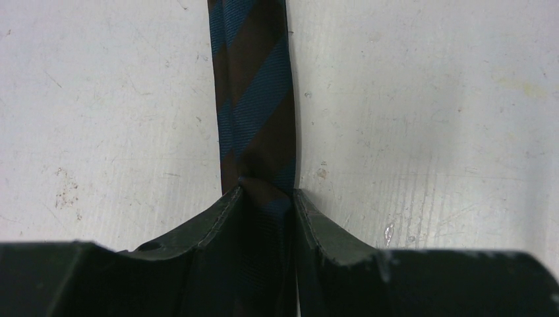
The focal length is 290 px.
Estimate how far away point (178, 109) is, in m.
0.17
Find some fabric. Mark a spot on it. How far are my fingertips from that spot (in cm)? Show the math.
Where the fingertips would meet: pixel (268, 194), depth ≈ 14.9 cm
Fabric: pixel (255, 105), depth ≈ 15.3 cm
Forward = object depth - fingertip depth = 15.3 - 14.9 = 0.4 cm
Right of the fingertips ≈ -0.7 cm
Down from the fingertips ≈ -4.7 cm
Distance = √(forward² + right² + down²) = √(0.4² + (-0.7)² + (-4.7)²) = 4.8 cm
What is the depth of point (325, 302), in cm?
5.8
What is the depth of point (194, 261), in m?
0.06
